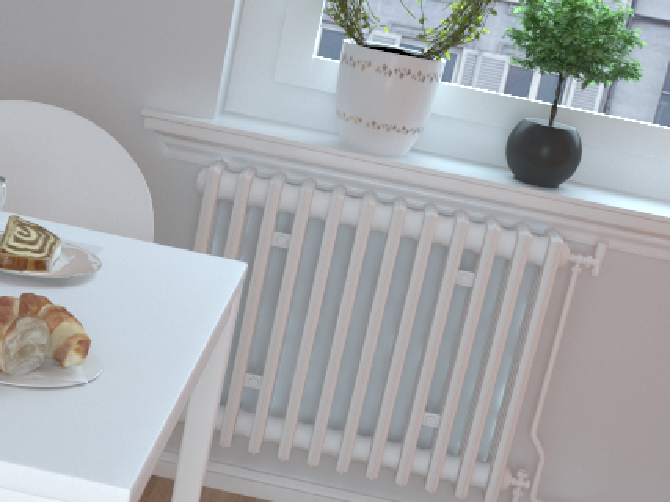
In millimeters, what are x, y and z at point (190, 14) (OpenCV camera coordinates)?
(-298, -484, 2876)

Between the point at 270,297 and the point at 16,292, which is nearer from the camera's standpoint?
the point at 16,292

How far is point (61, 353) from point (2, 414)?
0.14 m

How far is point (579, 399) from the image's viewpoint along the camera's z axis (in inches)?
118

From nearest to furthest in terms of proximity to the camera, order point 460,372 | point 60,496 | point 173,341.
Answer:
point 60,496 < point 173,341 < point 460,372

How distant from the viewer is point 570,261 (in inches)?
113

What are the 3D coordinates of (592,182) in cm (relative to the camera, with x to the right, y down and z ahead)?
(56, -15, 309)

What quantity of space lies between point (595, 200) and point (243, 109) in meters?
0.79

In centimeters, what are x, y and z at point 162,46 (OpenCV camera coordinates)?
(-36, -42, 289)

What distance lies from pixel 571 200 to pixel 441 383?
0.49 meters

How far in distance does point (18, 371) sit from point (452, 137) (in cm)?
192

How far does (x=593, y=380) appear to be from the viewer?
9.82ft

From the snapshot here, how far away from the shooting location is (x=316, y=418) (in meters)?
2.90

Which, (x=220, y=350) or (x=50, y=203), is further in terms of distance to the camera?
(x=50, y=203)

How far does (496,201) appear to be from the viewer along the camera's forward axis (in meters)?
2.89

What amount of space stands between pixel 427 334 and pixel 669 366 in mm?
517

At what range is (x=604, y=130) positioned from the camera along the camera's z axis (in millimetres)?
3040

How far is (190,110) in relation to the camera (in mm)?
2917

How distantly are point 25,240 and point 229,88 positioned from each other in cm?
147

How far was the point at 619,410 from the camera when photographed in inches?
118

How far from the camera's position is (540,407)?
9.62ft

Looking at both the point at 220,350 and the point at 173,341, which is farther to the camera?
the point at 220,350

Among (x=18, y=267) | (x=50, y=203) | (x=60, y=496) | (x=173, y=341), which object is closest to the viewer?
(x=60, y=496)
